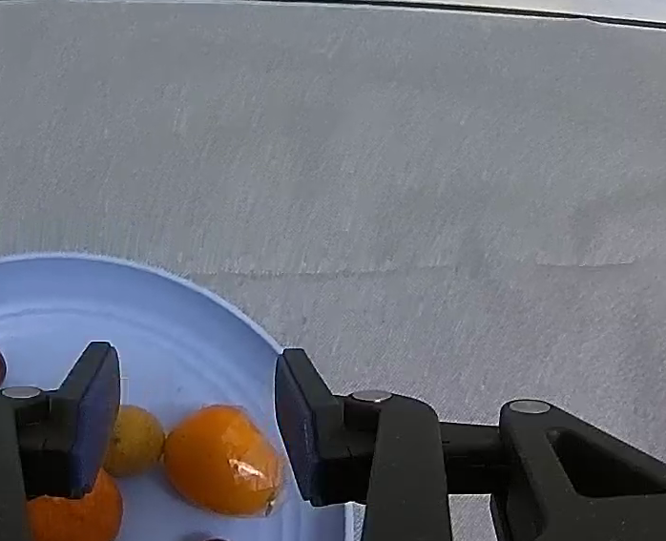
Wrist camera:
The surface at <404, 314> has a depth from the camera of 0.311m.
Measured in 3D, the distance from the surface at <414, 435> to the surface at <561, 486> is 0.022m.
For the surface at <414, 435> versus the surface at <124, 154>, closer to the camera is the surface at <414, 435>.
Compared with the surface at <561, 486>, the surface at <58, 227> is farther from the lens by 0.227m.
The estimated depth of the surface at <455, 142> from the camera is 0.380m.
